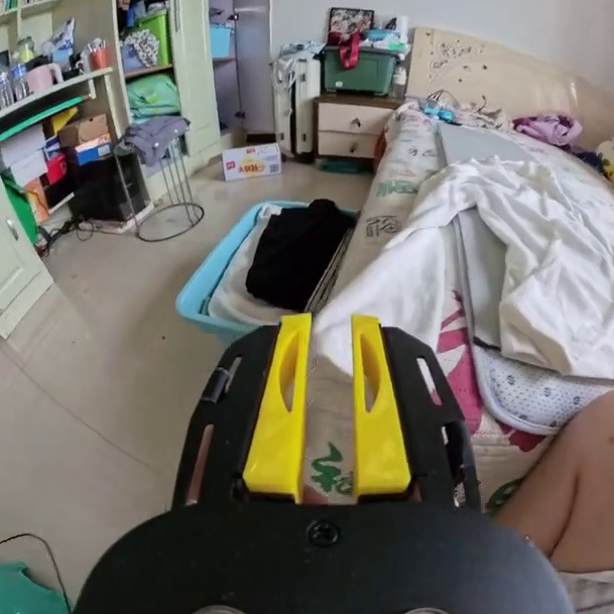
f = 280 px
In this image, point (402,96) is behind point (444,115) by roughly 1.1 ft.
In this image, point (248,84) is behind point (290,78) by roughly 1.8 ft.
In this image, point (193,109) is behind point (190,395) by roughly 3.1 ft.
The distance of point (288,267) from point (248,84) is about 8.0 ft.
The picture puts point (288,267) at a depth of 2.3 ft.
